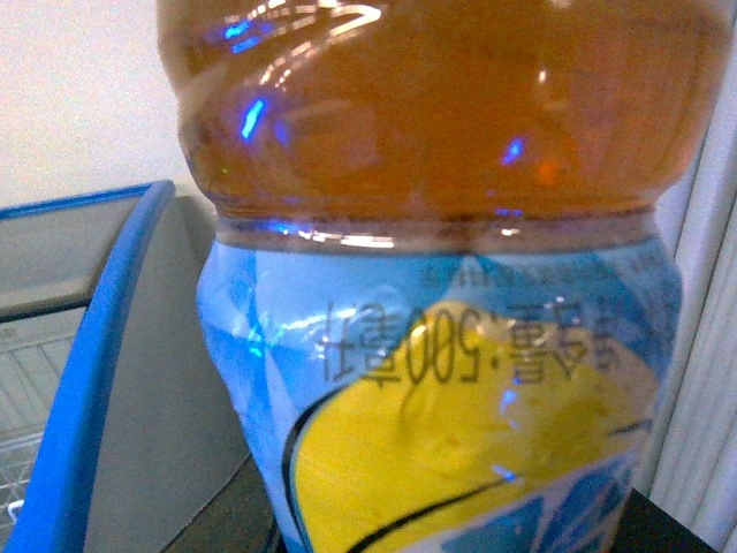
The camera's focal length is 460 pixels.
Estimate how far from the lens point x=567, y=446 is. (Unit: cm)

8.3 cm.

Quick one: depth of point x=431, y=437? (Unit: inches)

3.5 in.

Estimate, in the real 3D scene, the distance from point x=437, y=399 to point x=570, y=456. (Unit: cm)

3.3 cm.

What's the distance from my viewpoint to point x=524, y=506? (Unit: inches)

2.8 in.

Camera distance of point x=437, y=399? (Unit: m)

0.107 m.

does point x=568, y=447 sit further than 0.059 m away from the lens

Yes.

